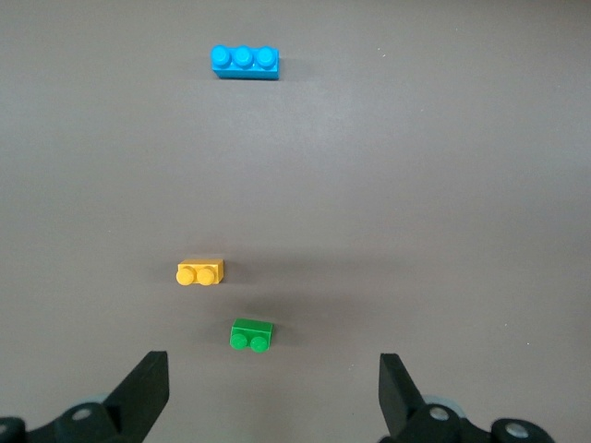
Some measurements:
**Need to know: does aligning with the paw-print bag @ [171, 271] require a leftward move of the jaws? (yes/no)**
not in view

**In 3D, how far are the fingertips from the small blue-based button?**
no small blue-based button visible

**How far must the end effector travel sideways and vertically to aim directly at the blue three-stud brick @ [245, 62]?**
left 6.4 cm, up 25.7 cm

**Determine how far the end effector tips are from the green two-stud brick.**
40.9 cm

